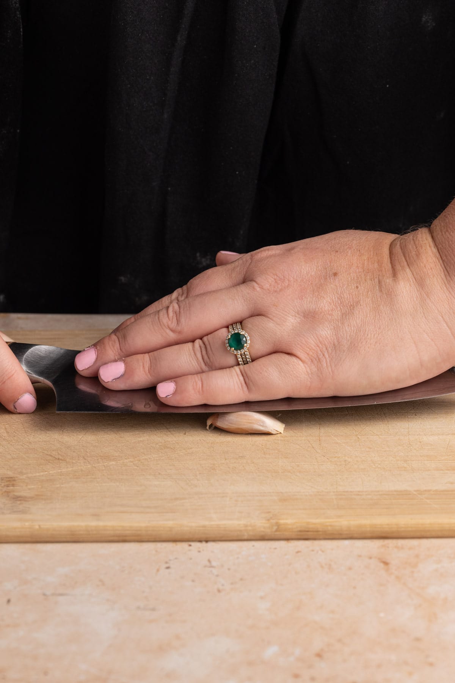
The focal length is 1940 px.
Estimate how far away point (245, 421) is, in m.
0.863
